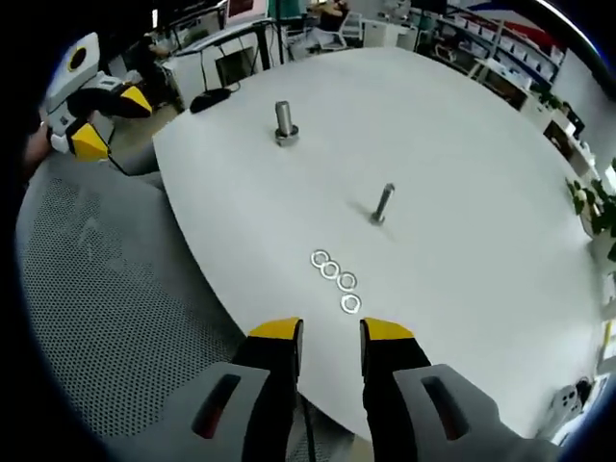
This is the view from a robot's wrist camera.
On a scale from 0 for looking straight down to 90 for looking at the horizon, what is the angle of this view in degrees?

Around 27 deg

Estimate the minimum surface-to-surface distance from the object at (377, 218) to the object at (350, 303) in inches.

Around 3.1 in

